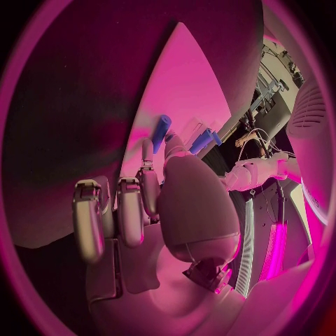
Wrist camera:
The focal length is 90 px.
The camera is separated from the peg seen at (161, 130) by 11.2 cm.
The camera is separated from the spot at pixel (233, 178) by 32.8 cm.
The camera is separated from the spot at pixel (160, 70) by 6.3 cm.
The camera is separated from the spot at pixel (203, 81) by 9.8 cm.
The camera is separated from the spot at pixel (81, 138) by 6.8 cm.
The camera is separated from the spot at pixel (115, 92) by 6.1 cm.
